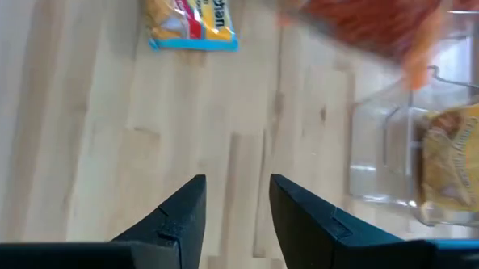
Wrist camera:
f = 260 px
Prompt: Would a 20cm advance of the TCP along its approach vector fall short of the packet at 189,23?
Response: Yes

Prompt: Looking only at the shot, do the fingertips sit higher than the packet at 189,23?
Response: No.

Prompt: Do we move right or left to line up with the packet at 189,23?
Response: The lateral correction needed for the packet at 189,23 is to the left.

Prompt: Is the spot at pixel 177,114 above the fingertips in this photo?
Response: Yes.

